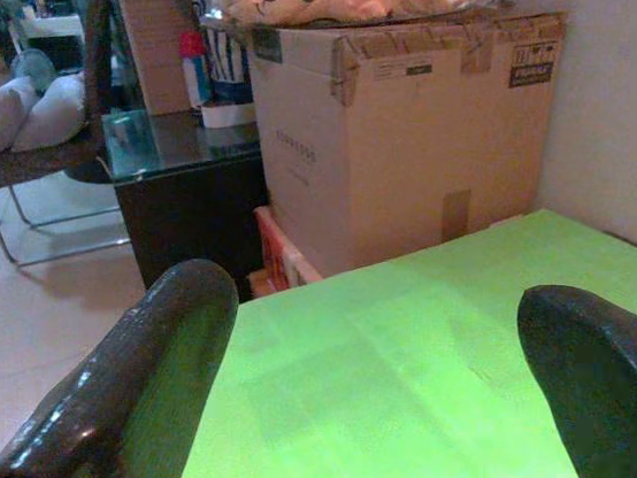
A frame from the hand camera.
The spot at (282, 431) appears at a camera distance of 0.348 m.
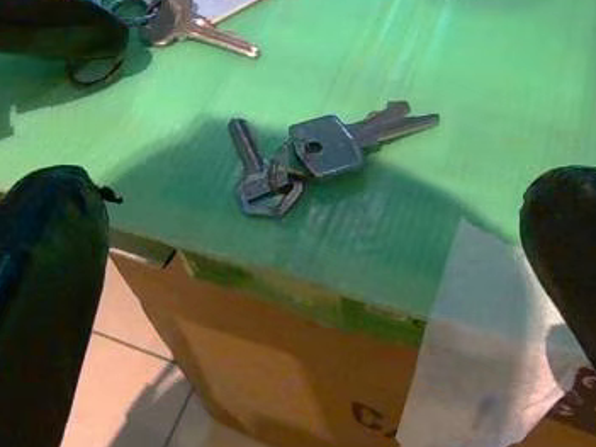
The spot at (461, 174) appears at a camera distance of 0.214 m.
